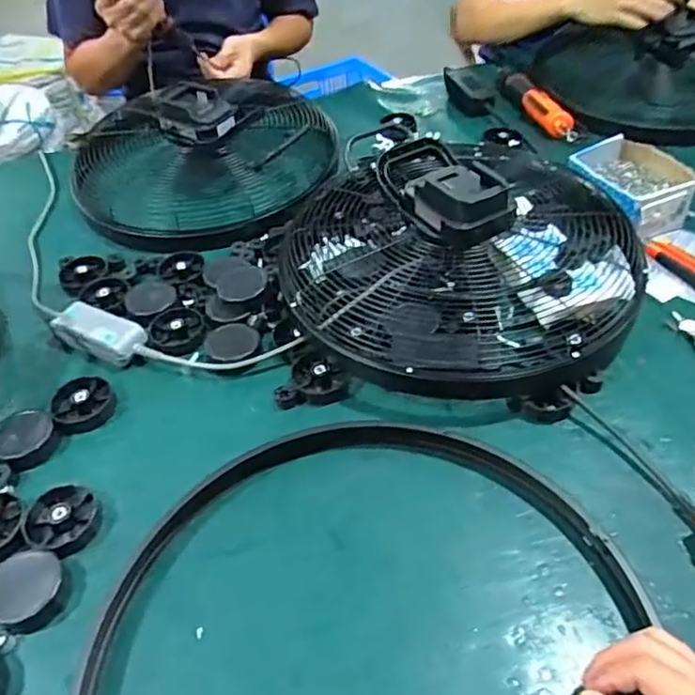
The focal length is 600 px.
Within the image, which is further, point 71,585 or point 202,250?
point 202,250

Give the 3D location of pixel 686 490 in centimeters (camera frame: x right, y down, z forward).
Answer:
(30.6, 13.0, 54.0)

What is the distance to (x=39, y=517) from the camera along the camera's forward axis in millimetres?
578

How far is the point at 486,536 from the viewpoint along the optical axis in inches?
21.64

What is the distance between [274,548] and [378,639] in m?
0.121

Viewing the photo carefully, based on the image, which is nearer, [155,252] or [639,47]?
[155,252]

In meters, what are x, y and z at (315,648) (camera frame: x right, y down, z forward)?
(-0.027, 0.247, 0.490)

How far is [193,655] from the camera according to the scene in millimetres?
495

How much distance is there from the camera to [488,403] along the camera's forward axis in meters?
0.636

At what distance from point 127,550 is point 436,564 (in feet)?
0.949

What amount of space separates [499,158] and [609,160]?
0.530 feet

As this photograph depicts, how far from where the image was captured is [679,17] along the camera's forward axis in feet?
3.424

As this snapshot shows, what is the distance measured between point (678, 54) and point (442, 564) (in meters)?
1.058

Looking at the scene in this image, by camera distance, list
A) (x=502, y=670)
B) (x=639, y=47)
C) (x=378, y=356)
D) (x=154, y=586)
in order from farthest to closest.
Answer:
(x=639, y=47)
(x=378, y=356)
(x=154, y=586)
(x=502, y=670)

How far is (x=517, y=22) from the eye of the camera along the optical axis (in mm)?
1179

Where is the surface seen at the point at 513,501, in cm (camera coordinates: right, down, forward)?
(15.6, 14.5, 56.4)

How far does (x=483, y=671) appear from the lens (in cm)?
47.3

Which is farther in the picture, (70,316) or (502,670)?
(70,316)

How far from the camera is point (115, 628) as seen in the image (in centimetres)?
50.7

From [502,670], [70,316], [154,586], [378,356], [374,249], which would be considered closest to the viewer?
[502,670]

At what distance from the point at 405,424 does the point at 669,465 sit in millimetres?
255

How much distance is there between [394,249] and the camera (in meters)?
0.814

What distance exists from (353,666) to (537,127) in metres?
0.925
